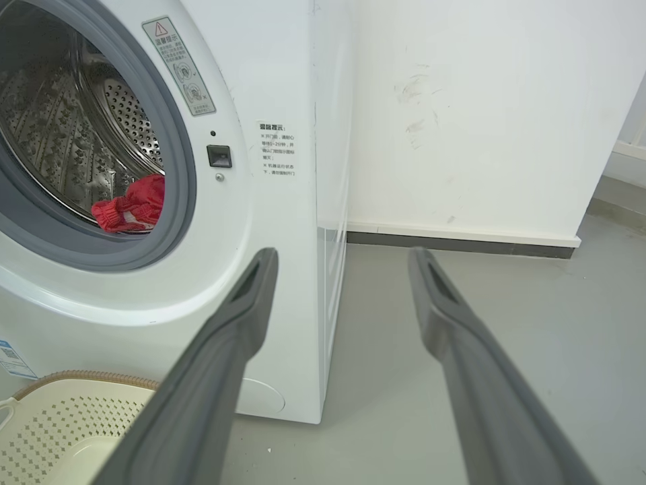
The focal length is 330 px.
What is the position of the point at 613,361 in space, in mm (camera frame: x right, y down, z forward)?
(619, 254, 660)

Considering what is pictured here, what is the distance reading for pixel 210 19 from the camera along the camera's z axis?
0.248 metres

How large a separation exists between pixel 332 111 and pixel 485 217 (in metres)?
0.724

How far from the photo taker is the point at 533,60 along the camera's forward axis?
708 millimetres

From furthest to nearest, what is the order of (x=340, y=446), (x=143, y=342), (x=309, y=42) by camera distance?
(x=340, y=446) → (x=143, y=342) → (x=309, y=42)

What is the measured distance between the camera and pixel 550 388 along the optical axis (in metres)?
0.620

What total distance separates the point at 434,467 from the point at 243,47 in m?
0.625

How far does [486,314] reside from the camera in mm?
788

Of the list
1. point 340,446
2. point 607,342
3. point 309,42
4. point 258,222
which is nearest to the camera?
point 309,42

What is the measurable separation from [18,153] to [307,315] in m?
0.487

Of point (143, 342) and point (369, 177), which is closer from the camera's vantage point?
point (143, 342)

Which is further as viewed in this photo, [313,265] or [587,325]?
[587,325]

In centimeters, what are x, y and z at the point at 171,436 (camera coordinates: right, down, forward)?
(-2.6, 3.4, 5.8)

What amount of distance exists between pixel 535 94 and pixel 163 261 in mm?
858

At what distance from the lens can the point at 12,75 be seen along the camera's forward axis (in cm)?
47.0

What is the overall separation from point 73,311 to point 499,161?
3.122ft

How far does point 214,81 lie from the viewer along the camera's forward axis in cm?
29.1

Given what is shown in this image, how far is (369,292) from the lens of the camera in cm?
87.4

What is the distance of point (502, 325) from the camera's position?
2.493ft

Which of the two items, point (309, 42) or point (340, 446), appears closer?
point (309, 42)

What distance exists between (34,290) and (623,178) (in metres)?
1.799

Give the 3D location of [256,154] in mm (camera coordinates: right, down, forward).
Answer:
(-60, -80, 302)

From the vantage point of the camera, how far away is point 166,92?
30.6 centimetres
